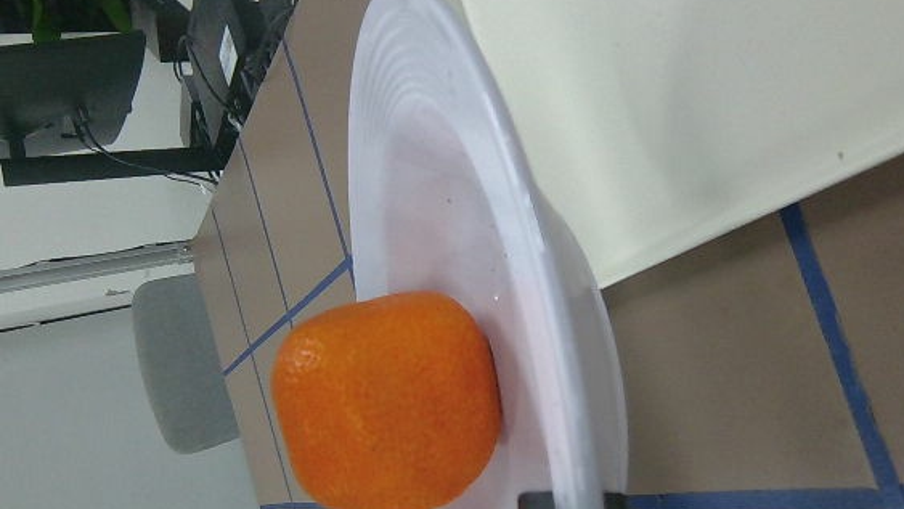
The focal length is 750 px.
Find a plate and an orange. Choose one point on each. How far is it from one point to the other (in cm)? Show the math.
Plate: at (452, 215), depth ≈ 24.8 cm
Orange: at (382, 382), depth ≈ 23.2 cm
Offset across the image ≈ 5.7 cm
Depth offset = 24.8 - 23.2 = 1.6 cm
Distance = √(offset across the image² + depth offset²) = √(5.7² + 1.6²) = 5.9 cm
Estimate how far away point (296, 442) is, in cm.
24.0
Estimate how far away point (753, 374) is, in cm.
33.0
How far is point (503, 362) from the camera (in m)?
0.24
